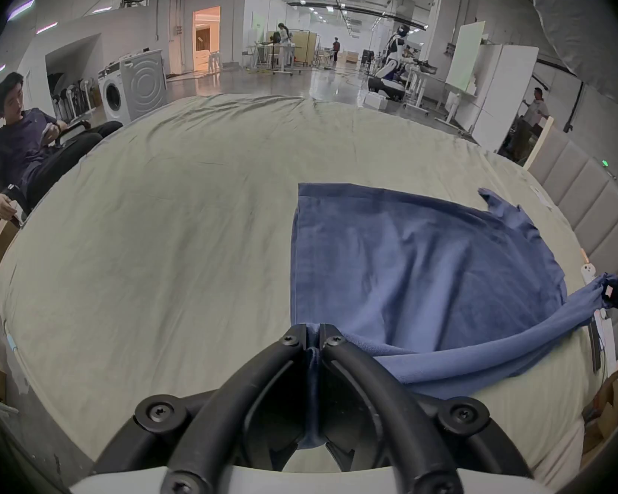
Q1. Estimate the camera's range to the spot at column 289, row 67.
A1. The distance from the camera to the spot at column 289, row 67 is 430.9cm.

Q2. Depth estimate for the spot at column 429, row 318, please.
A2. In this image, the depth of the spot at column 429, row 318 is roughly 21.8cm.

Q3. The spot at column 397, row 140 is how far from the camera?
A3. The spot at column 397, row 140 sits 54.8cm from the camera.

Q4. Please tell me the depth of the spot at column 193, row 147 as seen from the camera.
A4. The spot at column 193, row 147 lies at roughly 41.7cm from the camera.

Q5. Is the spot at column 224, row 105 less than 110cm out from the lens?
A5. yes

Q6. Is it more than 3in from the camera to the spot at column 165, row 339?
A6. yes

